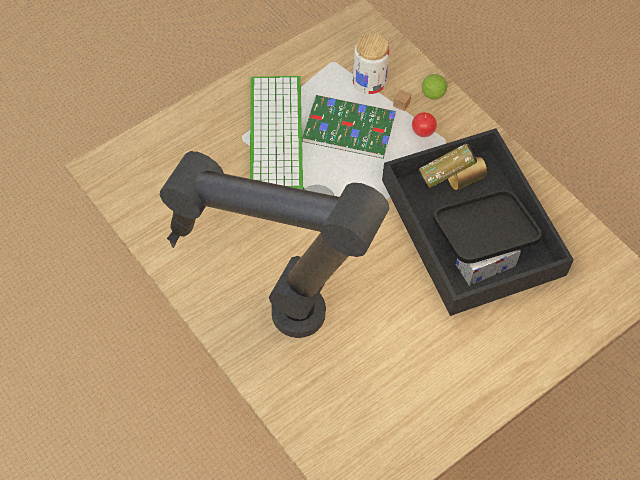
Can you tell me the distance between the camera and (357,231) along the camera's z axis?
182.8 centimetres

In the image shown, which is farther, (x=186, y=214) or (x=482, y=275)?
(x=482, y=275)

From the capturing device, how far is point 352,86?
267.5 centimetres

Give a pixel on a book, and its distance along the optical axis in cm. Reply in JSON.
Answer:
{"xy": [349, 126], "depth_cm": 258.7}

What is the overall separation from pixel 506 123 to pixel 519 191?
3.351ft

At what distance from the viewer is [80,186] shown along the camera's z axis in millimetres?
2501

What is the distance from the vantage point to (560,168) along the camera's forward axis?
11.005 feet

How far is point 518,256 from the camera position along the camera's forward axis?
235.7 centimetres

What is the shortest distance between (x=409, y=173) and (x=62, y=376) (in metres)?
1.190

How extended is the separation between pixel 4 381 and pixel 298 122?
3.793 feet

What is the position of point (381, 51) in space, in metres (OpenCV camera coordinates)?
(0.153, -0.469, 2.547)

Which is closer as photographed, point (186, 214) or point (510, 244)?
point (186, 214)

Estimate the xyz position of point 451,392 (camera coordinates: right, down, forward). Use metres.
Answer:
(0.287, 0.333, 2.234)

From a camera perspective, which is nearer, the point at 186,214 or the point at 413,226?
the point at 186,214

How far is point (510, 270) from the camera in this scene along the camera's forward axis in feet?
7.846

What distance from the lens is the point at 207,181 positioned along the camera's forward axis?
6.603ft

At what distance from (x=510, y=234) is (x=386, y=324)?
1.159 ft

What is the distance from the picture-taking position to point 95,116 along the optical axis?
343.6 centimetres

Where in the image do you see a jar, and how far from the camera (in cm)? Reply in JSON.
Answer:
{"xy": [371, 63], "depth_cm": 255.3}
